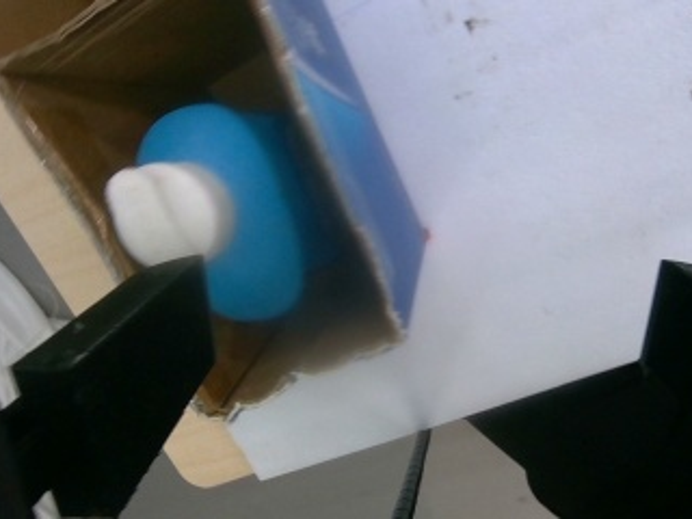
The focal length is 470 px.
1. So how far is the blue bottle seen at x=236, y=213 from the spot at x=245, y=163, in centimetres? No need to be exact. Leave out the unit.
2
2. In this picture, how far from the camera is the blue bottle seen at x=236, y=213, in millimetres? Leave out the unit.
159
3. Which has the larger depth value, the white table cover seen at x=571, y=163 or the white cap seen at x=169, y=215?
white table cover
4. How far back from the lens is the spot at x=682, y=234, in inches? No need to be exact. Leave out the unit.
12
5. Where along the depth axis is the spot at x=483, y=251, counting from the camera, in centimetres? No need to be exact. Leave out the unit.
32
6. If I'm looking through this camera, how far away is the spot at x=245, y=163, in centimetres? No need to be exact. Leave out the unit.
16
